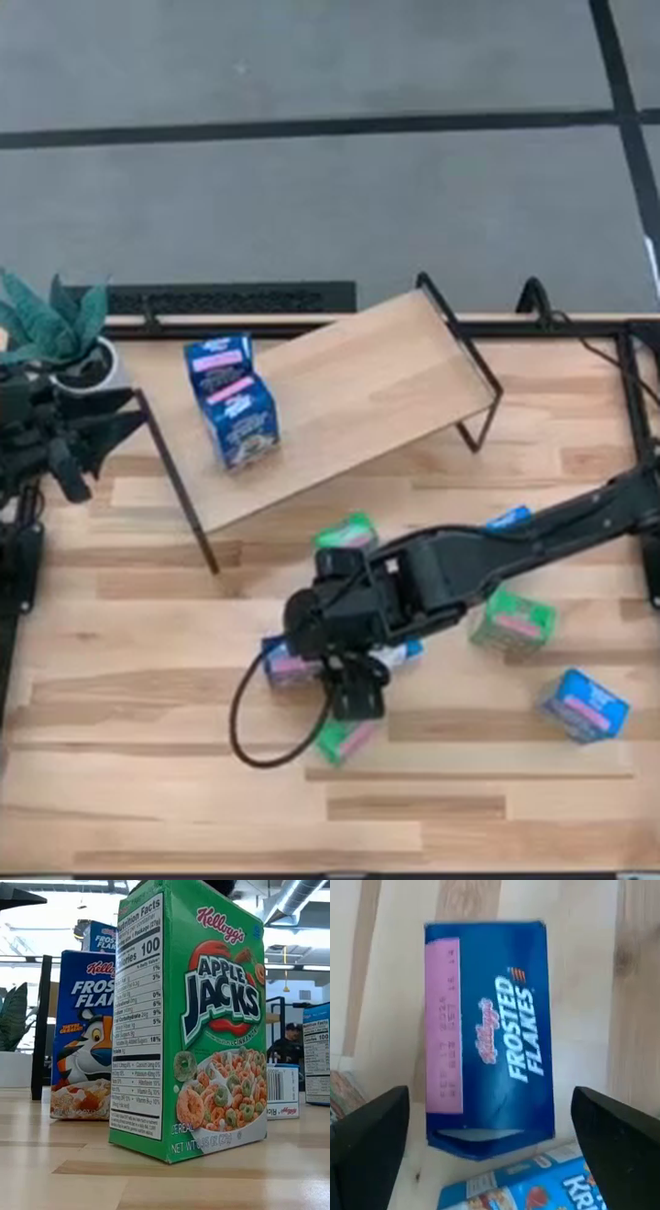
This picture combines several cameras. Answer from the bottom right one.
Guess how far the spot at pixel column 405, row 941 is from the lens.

Roughly 22.6 cm from the viewpoint.

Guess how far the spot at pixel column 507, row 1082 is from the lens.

Roughly 9.2 cm from the viewpoint.

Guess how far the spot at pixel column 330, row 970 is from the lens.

Roughly 21.9 cm from the viewpoint.

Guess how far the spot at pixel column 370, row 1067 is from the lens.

Roughly 21.3 cm from the viewpoint.

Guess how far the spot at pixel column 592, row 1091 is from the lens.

Roughly 10.6 cm from the viewpoint.

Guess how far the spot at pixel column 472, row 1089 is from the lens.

Roughly 9.1 cm from the viewpoint.

